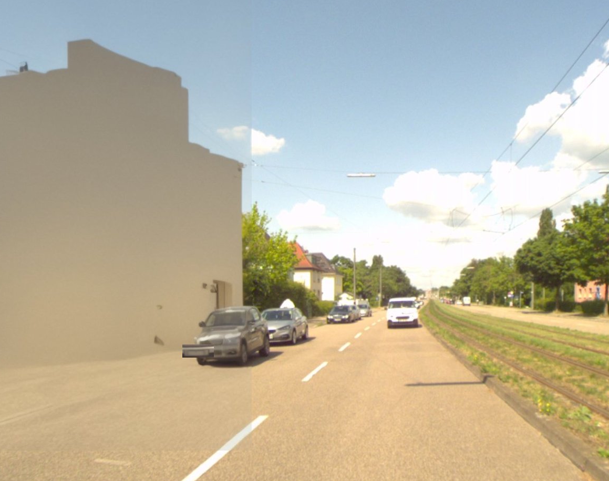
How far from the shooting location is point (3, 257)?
59.5ft

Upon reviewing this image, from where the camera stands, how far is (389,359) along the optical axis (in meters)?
12.9

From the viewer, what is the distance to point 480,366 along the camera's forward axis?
1051 centimetres

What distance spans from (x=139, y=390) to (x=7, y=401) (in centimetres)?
216

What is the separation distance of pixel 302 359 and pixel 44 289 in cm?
1091

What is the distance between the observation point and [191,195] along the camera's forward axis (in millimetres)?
45579

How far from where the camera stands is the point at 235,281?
34033 millimetres

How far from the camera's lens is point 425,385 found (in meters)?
9.01

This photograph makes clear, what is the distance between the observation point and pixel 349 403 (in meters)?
7.64

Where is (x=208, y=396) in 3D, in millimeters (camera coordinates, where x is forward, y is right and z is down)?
(9104, -1698, 2944)

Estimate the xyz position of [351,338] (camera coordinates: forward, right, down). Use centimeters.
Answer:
(2112, 226, 445)

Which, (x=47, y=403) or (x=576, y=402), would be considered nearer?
(x=576, y=402)

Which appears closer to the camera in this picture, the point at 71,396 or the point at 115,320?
the point at 71,396

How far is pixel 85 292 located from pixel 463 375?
1736 cm

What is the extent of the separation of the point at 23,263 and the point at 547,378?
17763mm

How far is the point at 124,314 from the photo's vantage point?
80.3 ft

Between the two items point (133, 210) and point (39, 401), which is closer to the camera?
point (39, 401)

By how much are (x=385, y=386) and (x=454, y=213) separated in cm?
1879

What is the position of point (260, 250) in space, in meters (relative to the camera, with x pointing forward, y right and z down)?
(34.70, -2.66, 0.84)

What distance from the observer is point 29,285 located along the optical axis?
1909cm

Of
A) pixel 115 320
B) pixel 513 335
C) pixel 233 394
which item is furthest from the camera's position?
pixel 115 320

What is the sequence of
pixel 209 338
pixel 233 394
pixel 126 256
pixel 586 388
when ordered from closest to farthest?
pixel 586 388, pixel 233 394, pixel 209 338, pixel 126 256

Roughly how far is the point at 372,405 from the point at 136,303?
2062cm
